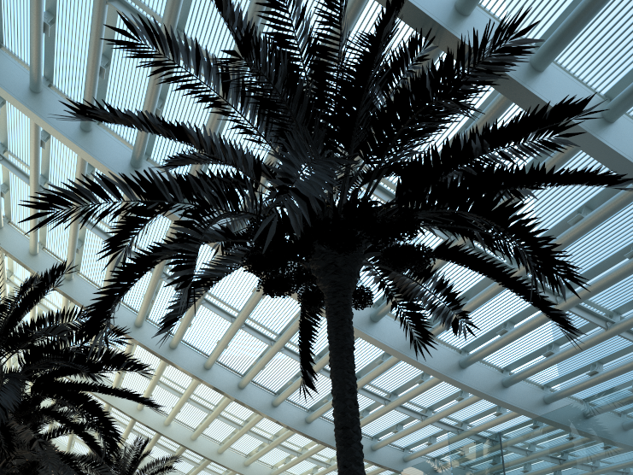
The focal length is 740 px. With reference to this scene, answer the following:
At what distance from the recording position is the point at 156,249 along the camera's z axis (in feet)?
22.7

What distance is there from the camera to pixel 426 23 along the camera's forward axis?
802cm

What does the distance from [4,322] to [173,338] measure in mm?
7035

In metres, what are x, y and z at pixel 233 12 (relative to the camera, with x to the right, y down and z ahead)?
(-0.67, -1.80, 6.72)

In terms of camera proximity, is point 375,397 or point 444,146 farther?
point 375,397

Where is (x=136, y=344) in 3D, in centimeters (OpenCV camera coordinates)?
(-471, 278, 1950)

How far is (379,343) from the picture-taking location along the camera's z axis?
13.2m

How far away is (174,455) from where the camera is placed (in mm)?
25796

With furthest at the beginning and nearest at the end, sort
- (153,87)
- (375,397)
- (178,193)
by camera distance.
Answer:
(375,397) > (153,87) > (178,193)

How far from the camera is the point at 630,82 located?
8307 mm

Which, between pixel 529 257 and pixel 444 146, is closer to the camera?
pixel 529 257

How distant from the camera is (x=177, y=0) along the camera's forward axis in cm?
990

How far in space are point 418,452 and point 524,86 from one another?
483 inches

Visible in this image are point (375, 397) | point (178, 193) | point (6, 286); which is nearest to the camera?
point (178, 193)

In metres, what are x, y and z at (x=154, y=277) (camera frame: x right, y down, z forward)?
(-3.34, 0.83, 15.66)

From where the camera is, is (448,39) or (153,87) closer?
(448,39)

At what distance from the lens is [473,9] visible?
26.6ft

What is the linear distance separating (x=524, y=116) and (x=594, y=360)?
7593 millimetres

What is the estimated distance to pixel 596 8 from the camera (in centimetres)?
745

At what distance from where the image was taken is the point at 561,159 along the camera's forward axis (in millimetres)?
8907

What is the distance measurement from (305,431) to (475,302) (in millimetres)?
8114

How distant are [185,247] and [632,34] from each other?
2829 cm

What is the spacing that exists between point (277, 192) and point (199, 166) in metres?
7.39
